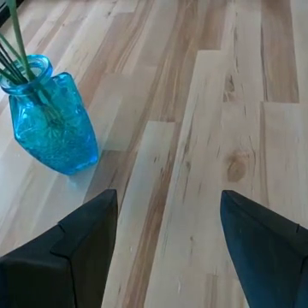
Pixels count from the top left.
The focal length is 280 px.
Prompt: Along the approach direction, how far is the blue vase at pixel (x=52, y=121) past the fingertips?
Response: Estimated 15.0 centimetres.

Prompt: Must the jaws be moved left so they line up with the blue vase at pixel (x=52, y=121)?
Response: Yes.

